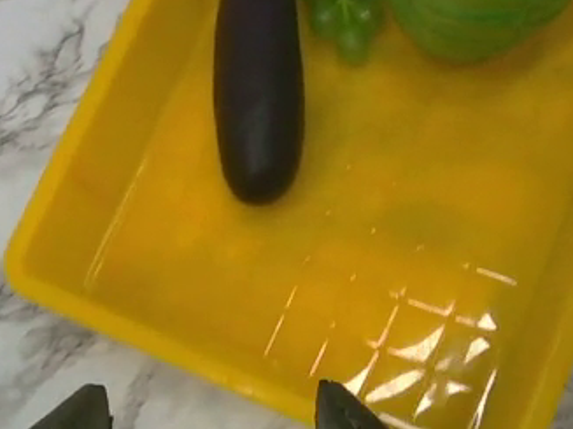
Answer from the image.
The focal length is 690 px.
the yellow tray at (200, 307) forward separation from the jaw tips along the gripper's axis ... 0.153 meters
